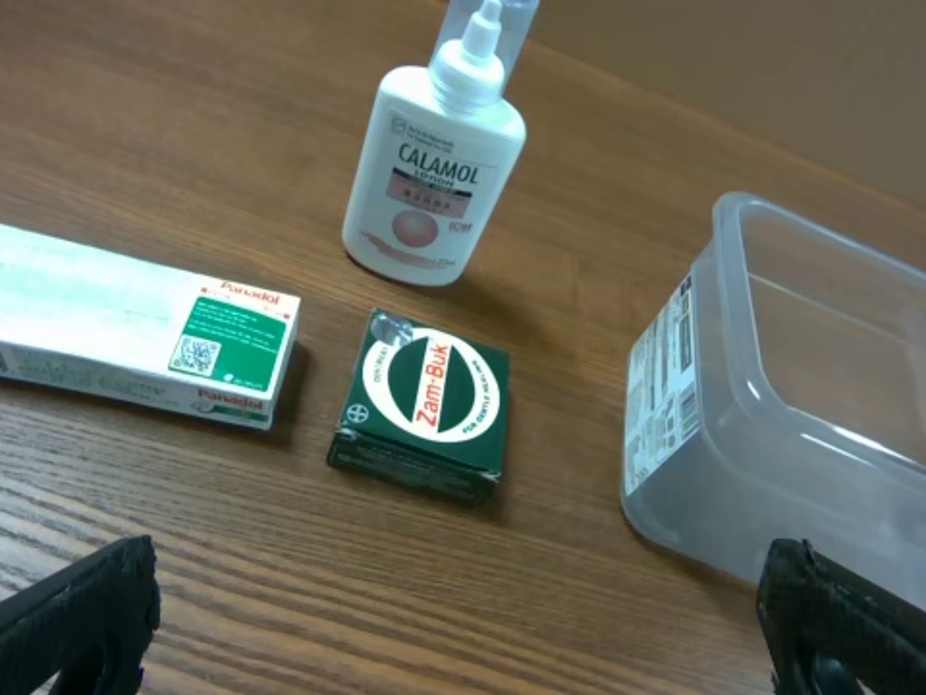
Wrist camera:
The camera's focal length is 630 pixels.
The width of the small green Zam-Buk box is 6.0 centimeters.
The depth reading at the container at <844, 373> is 31.7 centimeters.
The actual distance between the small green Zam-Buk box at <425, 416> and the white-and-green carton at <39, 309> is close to 13.6 centimeters.
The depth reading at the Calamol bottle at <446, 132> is 24.3 centimeters.
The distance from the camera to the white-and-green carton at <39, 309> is 20.8 centimeters.
